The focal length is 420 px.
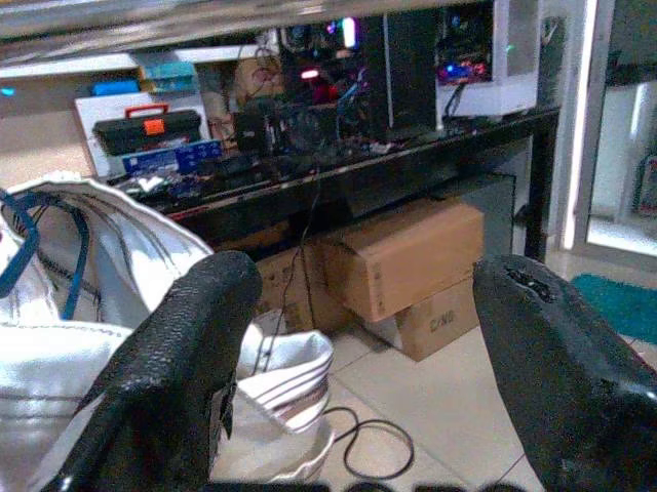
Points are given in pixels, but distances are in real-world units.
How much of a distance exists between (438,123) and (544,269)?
1229mm

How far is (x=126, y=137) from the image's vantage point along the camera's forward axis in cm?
106.3

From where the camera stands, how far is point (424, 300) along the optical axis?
1216 millimetres

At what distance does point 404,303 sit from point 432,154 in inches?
16.53

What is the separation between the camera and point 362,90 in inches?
39.76

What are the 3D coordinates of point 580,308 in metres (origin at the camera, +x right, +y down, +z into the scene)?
(0.043, 0.011, 0.071)

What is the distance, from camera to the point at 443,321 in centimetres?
127.7

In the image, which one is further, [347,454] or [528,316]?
[347,454]

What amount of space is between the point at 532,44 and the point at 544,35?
8.7cm

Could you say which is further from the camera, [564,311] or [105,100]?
[105,100]

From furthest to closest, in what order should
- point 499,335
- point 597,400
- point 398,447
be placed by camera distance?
point 398,447
point 499,335
point 597,400

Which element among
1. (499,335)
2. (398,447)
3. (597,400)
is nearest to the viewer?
(597,400)

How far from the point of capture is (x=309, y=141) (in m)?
1.097

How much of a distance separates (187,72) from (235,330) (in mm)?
1196

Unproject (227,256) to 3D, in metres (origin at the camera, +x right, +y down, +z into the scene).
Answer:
(-0.024, 0.003, 0.096)

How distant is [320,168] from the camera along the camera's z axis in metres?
0.916

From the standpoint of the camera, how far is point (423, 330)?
4.077ft

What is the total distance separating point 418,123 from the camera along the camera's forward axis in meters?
1.032

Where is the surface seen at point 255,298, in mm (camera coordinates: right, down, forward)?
(-19, 14, 107)

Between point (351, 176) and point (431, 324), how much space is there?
1.856ft

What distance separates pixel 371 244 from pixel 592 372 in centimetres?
108.1

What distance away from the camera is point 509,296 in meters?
0.082

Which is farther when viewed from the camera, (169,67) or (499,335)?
(169,67)
